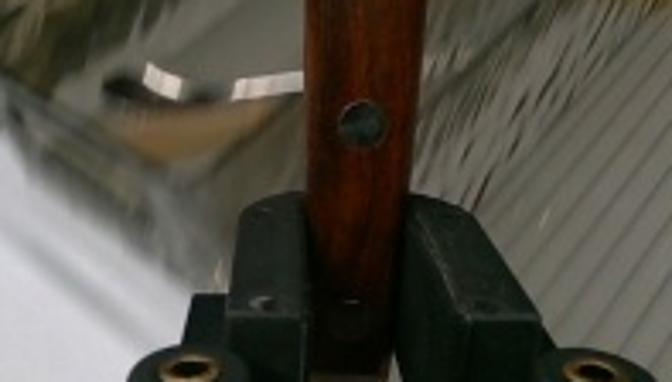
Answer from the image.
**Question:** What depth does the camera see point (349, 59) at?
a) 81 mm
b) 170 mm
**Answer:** a)

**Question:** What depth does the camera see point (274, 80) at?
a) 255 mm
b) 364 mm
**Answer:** b)

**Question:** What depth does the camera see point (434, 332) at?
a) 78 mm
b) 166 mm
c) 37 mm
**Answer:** a)

